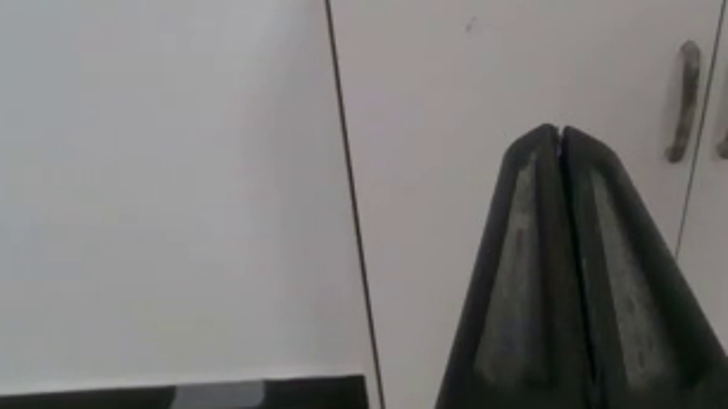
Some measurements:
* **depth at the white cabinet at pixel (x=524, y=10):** 43.0 cm
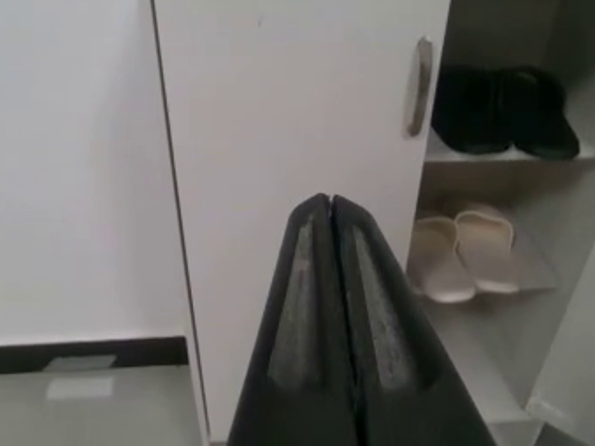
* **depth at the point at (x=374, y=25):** 45.2 cm
